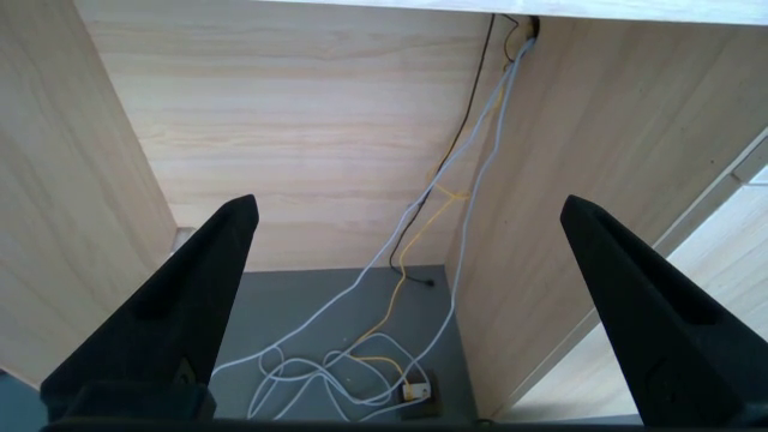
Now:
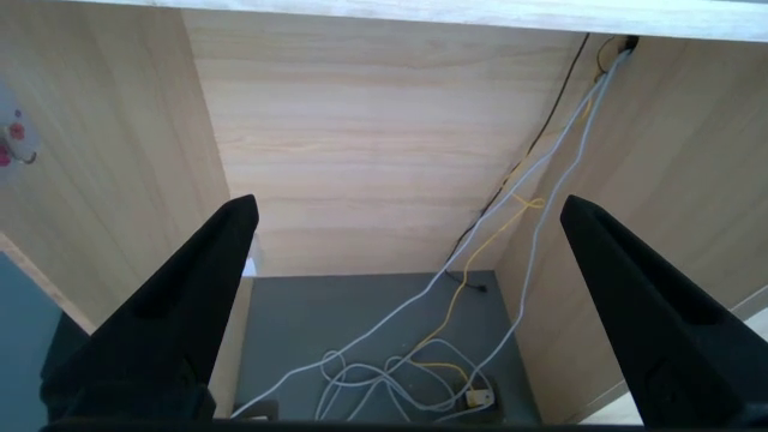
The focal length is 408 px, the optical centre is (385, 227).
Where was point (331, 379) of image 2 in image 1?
[268, 374]
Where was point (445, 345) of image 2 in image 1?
[387, 339]
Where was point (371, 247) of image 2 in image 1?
[314, 242]
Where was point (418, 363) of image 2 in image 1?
[356, 357]
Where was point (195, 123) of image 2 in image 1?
[100, 115]
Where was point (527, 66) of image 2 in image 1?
[438, 57]
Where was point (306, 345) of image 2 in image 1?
[247, 337]
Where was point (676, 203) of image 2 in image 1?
[568, 189]
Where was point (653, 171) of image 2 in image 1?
[552, 158]
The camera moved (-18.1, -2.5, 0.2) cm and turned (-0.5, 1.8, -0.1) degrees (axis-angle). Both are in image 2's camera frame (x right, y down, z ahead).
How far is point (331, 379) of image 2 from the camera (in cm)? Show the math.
Match in image 1: (268, 374)
Lens distortion: small
Corrected for the turn = (268, 374) rotated by (0.5, -1.8, 0.1) degrees = (254, 371)
Parallax in x = 254 - 331 = -77 px
Pixels from centre = 254 - 385 = -131 px
Depth = (focal length × move right - pixels from centre × move ahead) / parallax = (408 × (-18.1) - (-131) × 0.2) / (-77) = (-7384.8 - (-26.2)) / (-77) = -7358.6 / (-77) = 95.6 cm
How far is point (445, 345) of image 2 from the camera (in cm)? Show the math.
Match in image 1: (387, 339)
Lens distortion: small
Corrected for the turn = (387, 339) rotated by (0.5, -1.8, 0.1) degrees = (374, 335)
Parallax in x = 374 - 445 = -71 px
Pixels from centre = 374 - 385 = -11 px
Depth = (focal length × move right - pixels from centre × move ahead) / parallax = (408 × (-18.1) - (-11) × 0.2) / (-71) = (-7384.8 - (-2.2)) / (-71) = -7382.6 / (-71) = 104.0 cm
